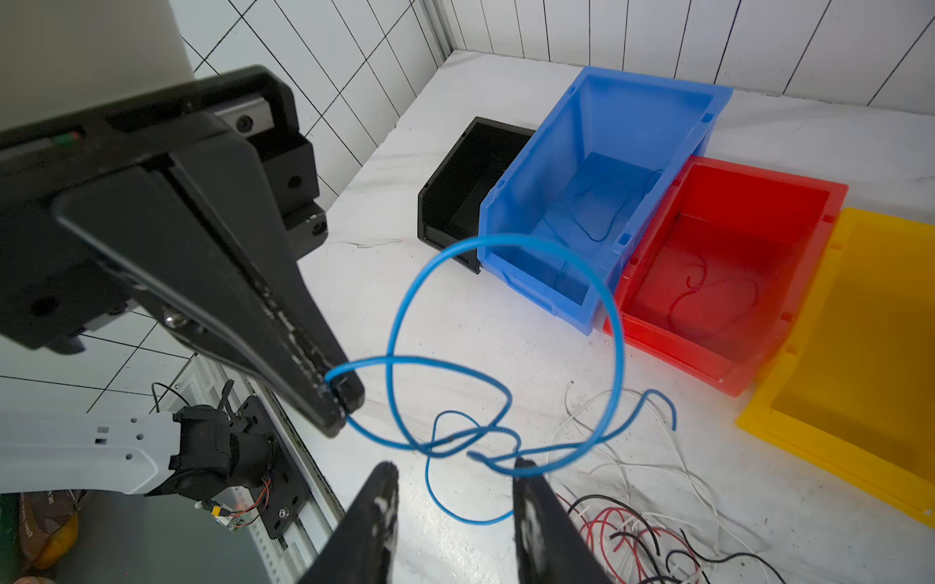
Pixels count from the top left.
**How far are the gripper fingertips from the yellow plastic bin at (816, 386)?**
Around 37.0 cm, I'd say.

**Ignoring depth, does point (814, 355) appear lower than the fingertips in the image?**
No.

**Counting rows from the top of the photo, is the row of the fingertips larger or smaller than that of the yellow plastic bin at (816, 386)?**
The row number is larger for the fingertips.

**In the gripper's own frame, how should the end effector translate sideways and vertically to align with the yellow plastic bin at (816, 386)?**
Shift 31.5 cm right and 10.8 cm down.

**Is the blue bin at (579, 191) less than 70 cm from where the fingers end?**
yes

